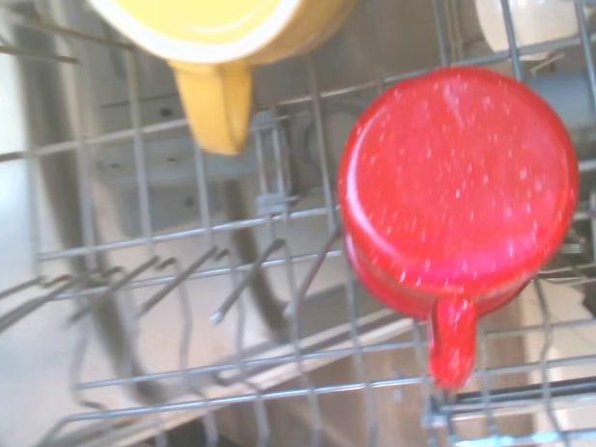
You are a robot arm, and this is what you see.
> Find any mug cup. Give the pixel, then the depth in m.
458,193, 0.194 m
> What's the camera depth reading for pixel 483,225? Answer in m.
0.190 m
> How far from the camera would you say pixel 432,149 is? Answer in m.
0.199 m
